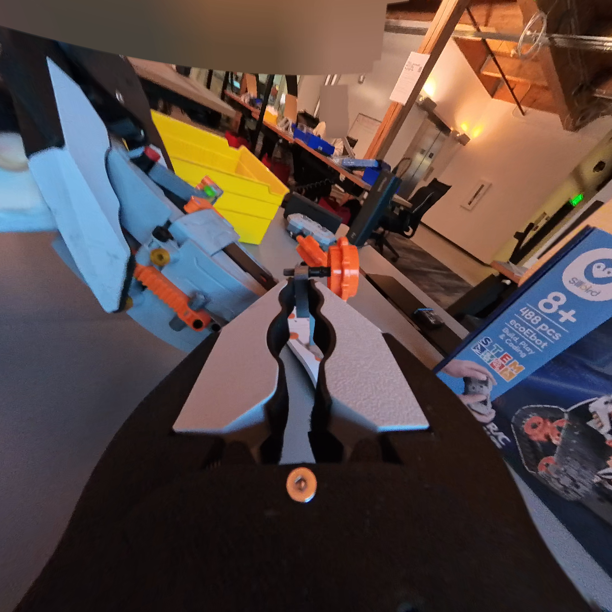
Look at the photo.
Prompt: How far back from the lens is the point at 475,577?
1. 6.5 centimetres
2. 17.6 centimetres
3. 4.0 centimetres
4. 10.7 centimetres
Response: 3. 4.0 centimetres

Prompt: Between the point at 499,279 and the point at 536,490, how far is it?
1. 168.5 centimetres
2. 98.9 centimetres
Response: 1. 168.5 centimetres

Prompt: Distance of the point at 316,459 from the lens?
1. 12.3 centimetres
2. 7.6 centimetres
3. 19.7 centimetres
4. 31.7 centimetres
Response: 3. 19.7 centimetres

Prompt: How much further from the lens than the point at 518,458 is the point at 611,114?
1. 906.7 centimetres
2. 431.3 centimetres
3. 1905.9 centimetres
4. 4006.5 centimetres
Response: 2. 431.3 centimetres

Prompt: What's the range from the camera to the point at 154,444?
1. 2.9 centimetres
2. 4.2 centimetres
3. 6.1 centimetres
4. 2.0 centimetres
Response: 3. 6.1 centimetres

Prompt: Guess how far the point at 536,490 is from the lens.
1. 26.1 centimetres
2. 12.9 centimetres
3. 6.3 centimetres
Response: 1. 26.1 centimetres

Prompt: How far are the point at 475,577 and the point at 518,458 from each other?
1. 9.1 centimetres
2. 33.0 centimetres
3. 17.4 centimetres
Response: 2. 33.0 centimetres

